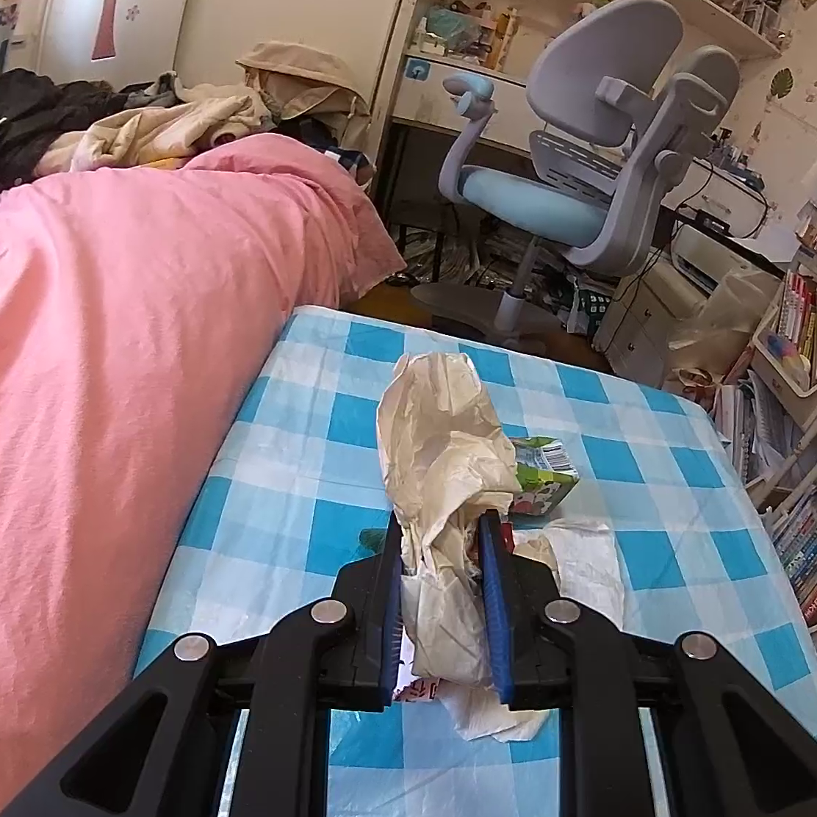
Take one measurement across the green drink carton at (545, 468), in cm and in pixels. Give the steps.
Actual span ≈ 5.8 cm
Opposite edges: (543, 436), (548, 514)
Apparent span = √((548 - 543)² + (514 - 436)²) = 78 px
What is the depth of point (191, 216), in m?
0.43
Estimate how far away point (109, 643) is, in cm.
15.4
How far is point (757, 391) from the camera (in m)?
0.91
